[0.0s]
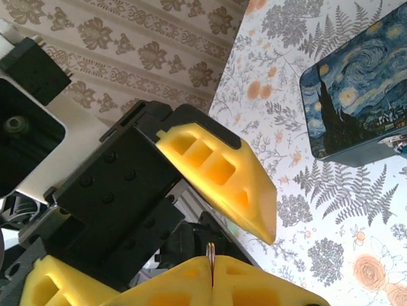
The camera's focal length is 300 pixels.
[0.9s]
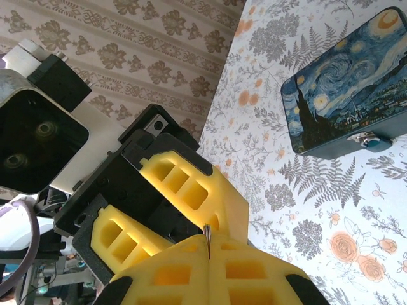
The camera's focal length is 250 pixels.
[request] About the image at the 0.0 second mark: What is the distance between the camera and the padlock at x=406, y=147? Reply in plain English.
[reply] The depth at the padlock at x=406, y=147 is 31.1 cm.
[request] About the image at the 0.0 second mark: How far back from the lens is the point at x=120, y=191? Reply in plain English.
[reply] The camera sees the point at x=120, y=191 at a depth of 15.5 cm.
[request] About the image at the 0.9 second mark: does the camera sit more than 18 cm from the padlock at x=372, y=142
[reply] Yep.
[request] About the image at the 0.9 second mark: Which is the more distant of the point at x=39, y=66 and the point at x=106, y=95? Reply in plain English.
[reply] Of the point at x=39, y=66 and the point at x=106, y=95, the camera is farther from the point at x=106, y=95.
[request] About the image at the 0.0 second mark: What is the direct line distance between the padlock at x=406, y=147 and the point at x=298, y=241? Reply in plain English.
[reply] Going straight from the padlock at x=406, y=147 to the point at x=298, y=241 covers 20.6 cm.
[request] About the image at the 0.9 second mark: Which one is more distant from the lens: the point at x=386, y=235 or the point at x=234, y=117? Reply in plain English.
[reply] Between the point at x=234, y=117 and the point at x=386, y=235, the one that lies farther from the camera is the point at x=234, y=117.
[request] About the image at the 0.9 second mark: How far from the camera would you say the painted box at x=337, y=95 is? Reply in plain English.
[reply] The distance between the camera and the painted box at x=337, y=95 comes out to 32.0 cm.
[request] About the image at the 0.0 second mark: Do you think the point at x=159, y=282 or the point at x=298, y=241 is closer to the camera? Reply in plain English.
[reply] Of the point at x=159, y=282 and the point at x=298, y=241, the one in front from the camera's view is the point at x=159, y=282.
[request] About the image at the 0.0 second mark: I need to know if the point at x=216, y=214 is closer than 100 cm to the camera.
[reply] Yep.
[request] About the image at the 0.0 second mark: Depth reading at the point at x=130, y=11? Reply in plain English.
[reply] The depth of the point at x=130, y=11 is 66.2 cm.
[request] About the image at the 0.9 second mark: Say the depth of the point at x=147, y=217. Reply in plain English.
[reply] The distance between the camera and the point at x=147, y=217 comes out to 16.1 cm.
